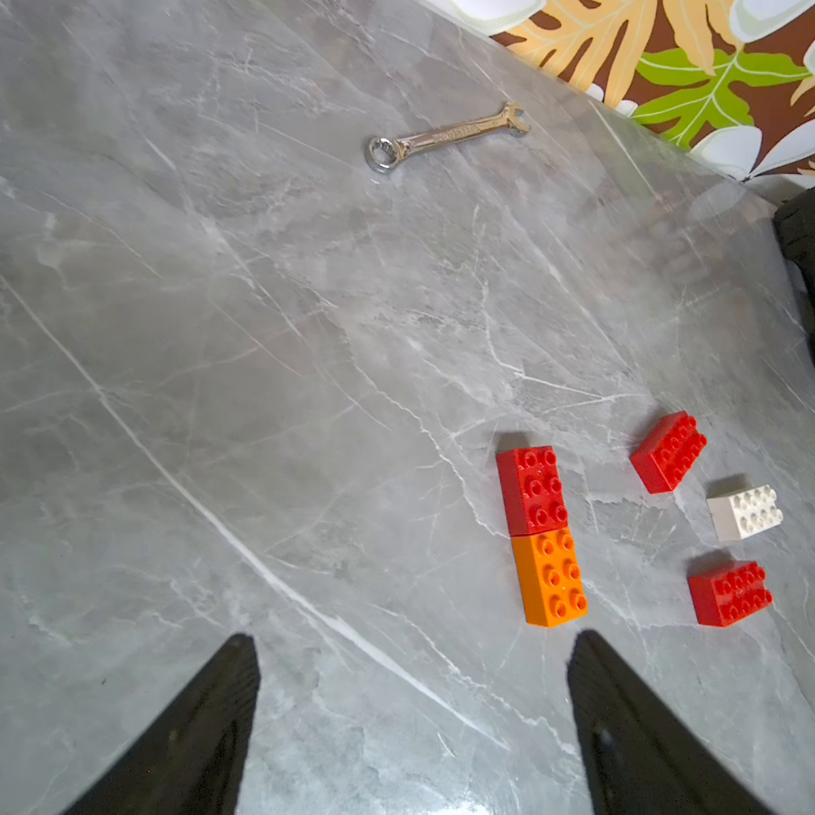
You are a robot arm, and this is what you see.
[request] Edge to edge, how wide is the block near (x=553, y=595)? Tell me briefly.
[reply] Looks like 3.7 cm.
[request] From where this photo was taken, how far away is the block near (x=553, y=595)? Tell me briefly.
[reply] Its depth is about 26.6 cm.
